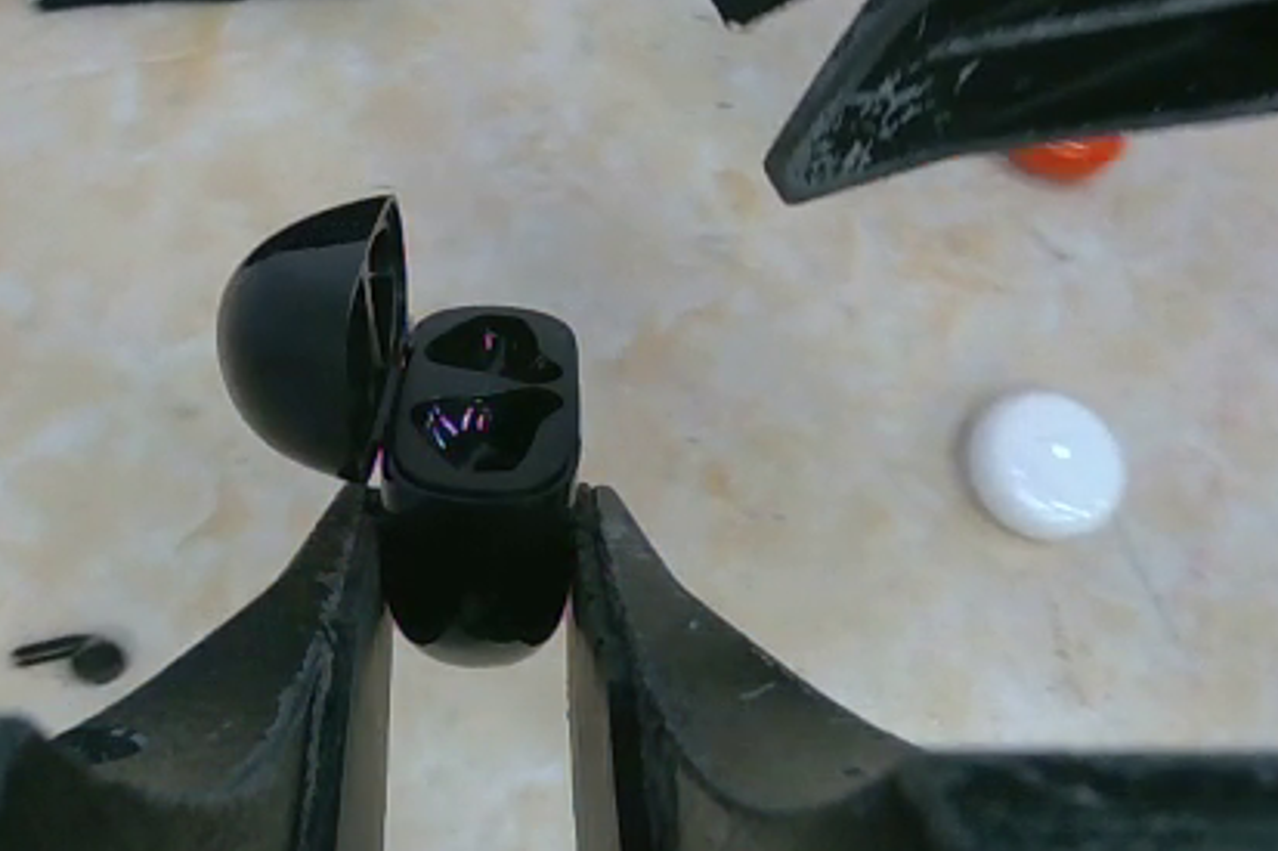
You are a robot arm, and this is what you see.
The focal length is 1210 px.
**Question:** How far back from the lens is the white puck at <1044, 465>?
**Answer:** 38 centimetres.

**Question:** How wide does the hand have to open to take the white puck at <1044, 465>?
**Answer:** 5 centimetres.

